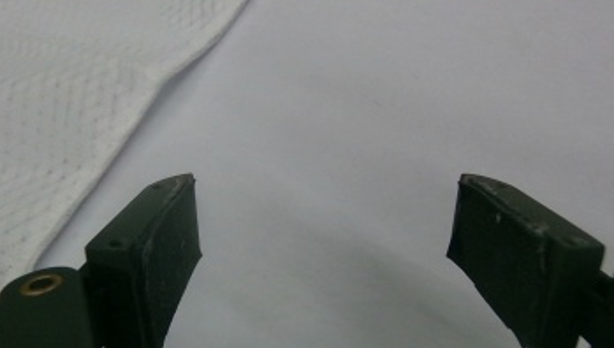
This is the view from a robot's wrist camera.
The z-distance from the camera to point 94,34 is 197 mm.
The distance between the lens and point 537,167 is 151 mm.
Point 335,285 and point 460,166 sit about 69 mm from each other.
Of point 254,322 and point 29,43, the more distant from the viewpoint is point 29,43.
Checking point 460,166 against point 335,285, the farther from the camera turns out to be point 460,166.
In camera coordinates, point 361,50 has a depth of 187 mm.
